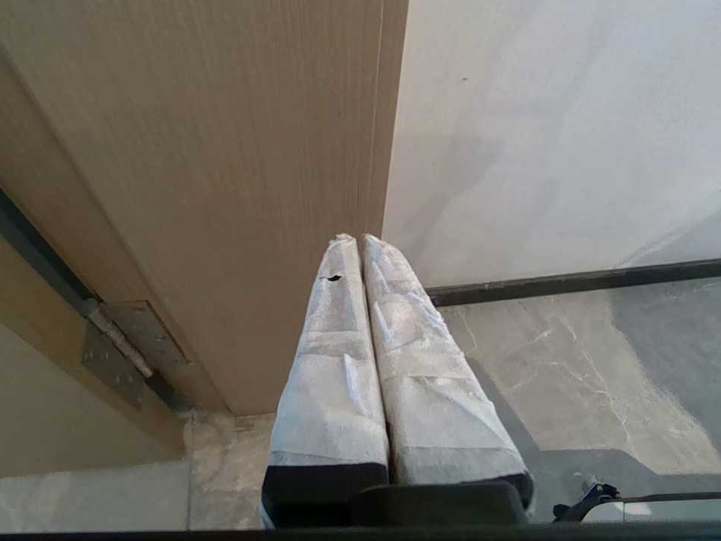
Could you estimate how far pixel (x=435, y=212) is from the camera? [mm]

637mm

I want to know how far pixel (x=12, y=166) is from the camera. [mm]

299mm

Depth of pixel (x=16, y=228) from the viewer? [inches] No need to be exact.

13in

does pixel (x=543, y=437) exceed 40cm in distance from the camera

yes

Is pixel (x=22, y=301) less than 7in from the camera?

no

